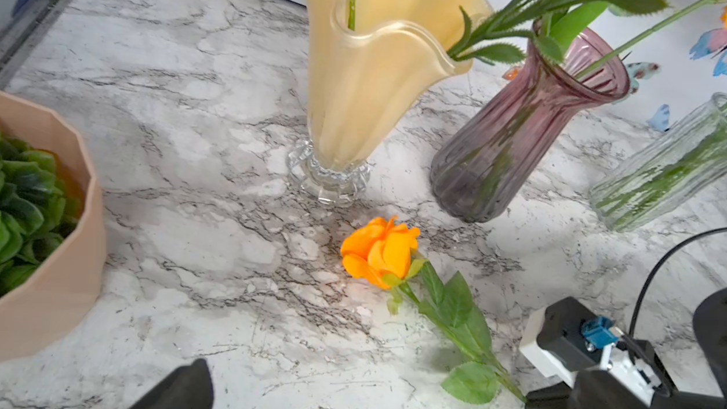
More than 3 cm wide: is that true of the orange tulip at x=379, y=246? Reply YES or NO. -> YES.
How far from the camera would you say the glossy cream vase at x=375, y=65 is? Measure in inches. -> 9.7 in.
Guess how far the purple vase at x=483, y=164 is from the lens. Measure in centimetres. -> 40.1 cm.
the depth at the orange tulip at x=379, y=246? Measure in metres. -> 0.322 m.
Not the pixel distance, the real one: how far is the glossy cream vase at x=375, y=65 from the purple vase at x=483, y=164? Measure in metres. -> 0.196 m.
